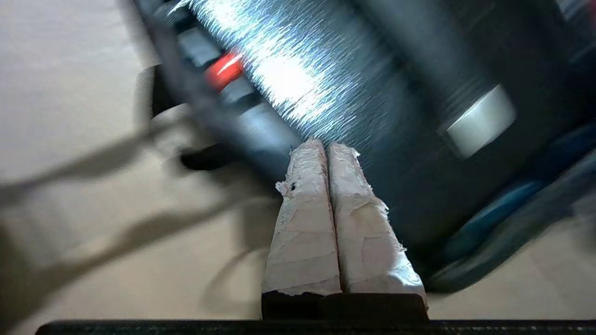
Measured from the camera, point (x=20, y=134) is 29.8 cm away.
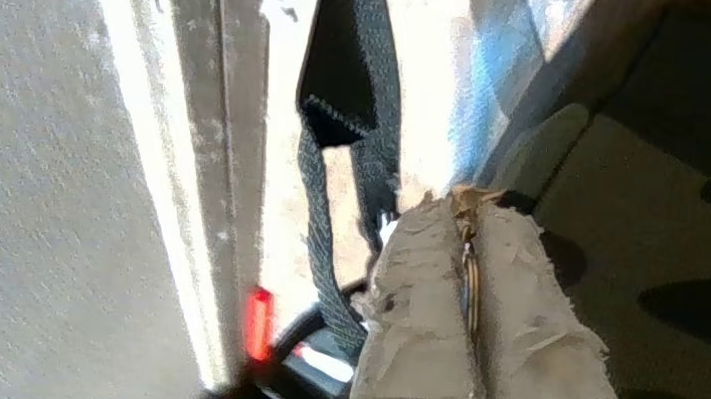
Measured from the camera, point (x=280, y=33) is 31.2 cm away.
